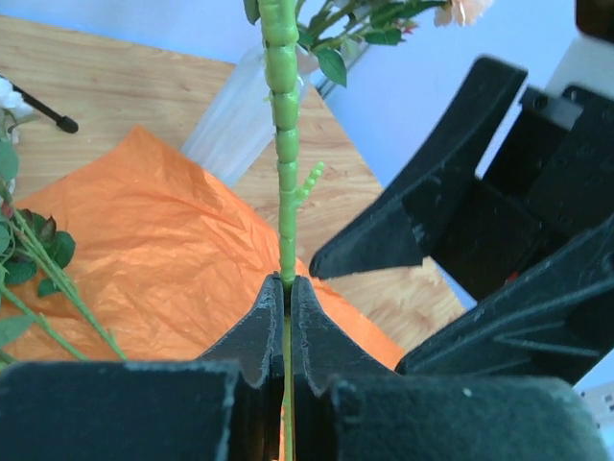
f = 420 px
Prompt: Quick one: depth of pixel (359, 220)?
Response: about 0.180 metres

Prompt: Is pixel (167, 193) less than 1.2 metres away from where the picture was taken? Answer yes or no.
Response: yes

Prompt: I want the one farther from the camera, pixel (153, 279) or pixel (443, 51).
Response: pixel (443, 51)

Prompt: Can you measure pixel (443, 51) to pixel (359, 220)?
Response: about 0.807 metres

